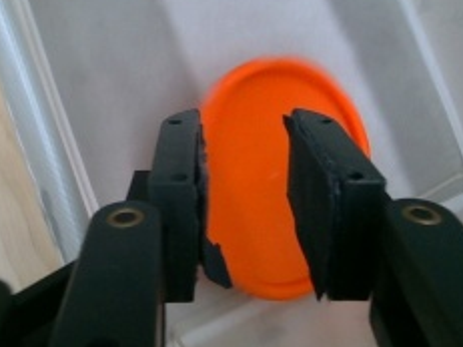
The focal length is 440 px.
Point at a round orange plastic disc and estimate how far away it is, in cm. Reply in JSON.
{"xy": [271, 87], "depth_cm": 29.2}
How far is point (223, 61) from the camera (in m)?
0.305
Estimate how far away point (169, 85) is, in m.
0.295
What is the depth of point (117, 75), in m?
0.288
